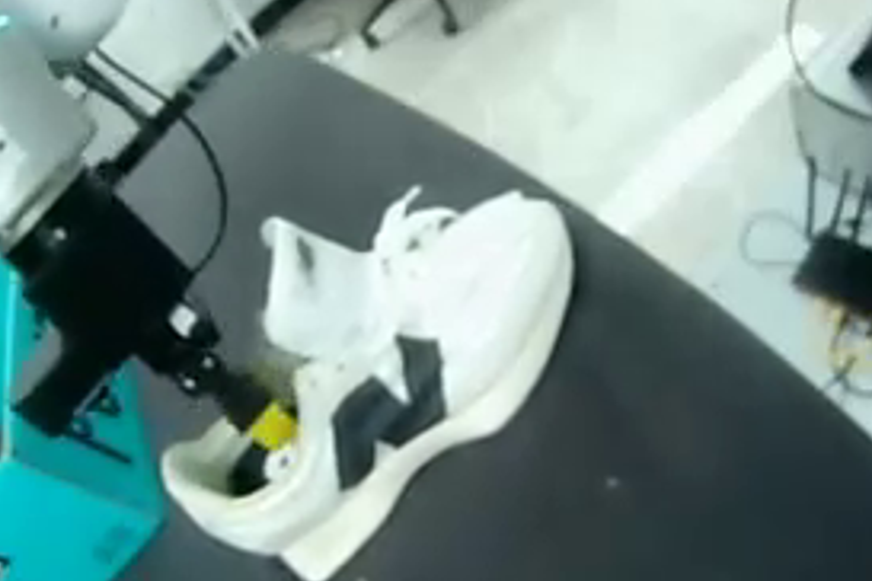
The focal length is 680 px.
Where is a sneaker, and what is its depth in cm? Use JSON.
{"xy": [432, 330], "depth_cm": 37.8}
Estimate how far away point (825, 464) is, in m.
0.302
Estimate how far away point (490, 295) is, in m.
0.380
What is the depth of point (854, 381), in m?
0.899
